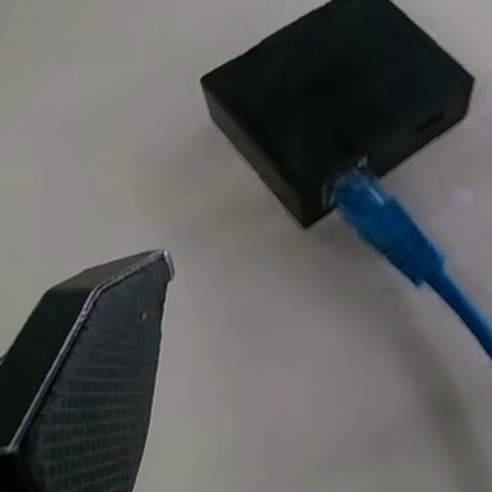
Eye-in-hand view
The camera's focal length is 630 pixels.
Looking at the picture, what's the actual width of the small matte-black box at x=347, y=89, in cm? Digits only.
6.2
